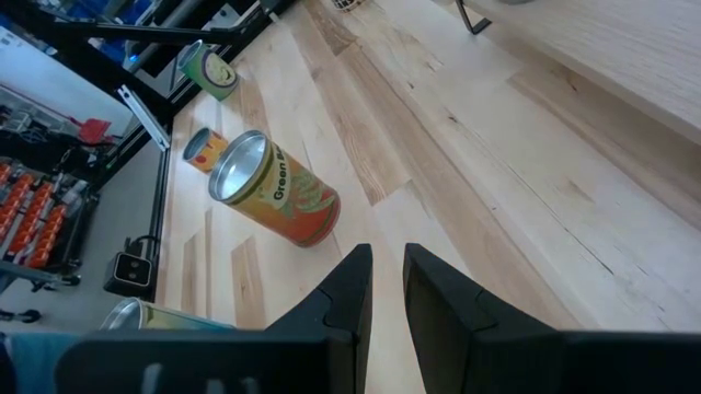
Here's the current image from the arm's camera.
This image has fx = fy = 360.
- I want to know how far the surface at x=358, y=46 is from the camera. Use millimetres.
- Depth: 470 millimetres.
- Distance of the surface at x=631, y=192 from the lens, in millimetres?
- The depth is 209 millimetres.
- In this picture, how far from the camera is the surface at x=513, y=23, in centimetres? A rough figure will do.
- Looks like 27 centimetres.
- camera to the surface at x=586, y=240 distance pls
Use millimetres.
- 211 millimetres or so.
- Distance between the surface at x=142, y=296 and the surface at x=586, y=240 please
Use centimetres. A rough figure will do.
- Around 49 centimetres, point to point.
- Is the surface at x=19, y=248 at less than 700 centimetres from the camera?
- yes
